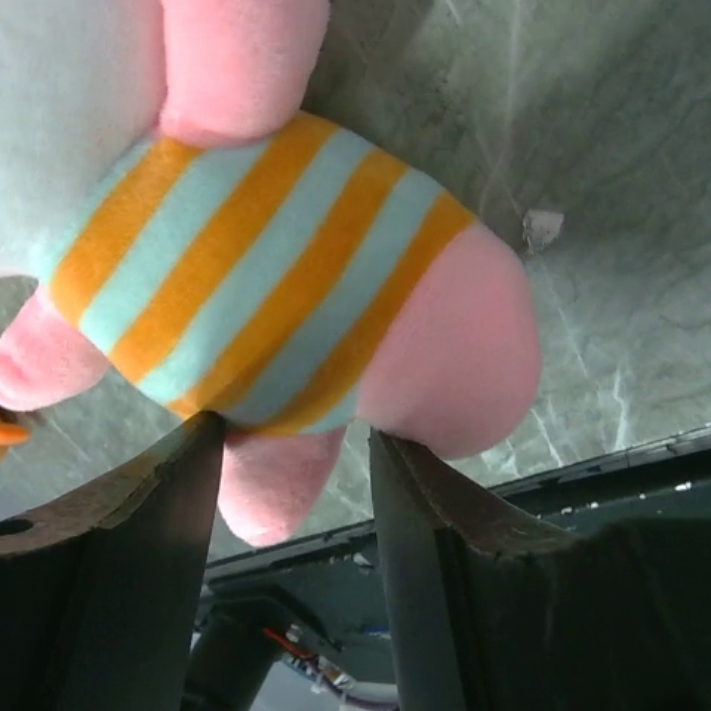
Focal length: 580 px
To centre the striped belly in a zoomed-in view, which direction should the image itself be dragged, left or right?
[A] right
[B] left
A
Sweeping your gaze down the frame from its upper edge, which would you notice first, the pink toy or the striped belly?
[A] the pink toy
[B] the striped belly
A
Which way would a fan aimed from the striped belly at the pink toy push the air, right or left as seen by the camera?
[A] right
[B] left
B
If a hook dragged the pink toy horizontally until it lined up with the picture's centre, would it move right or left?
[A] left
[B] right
B
